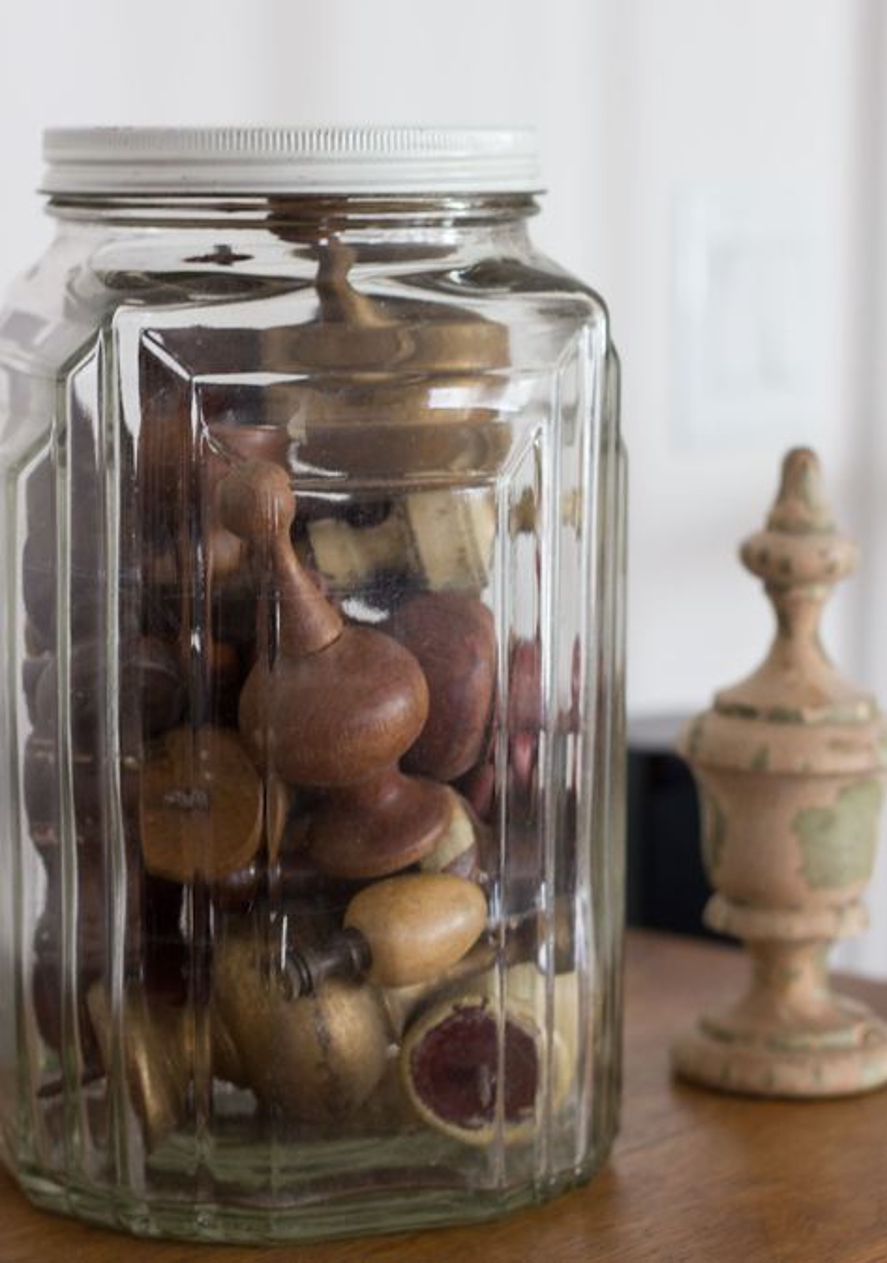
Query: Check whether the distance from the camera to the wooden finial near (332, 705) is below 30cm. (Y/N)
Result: N
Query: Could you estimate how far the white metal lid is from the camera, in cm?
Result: I'd say 78.9cm.
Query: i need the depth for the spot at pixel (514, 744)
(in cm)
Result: Maybe 82.7cm.
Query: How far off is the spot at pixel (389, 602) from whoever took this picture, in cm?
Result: Looks like 79.6cm.
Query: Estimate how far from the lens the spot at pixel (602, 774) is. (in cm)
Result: Approximately 86.0cm.
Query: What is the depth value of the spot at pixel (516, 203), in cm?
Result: I'd estimate 83.4cm.
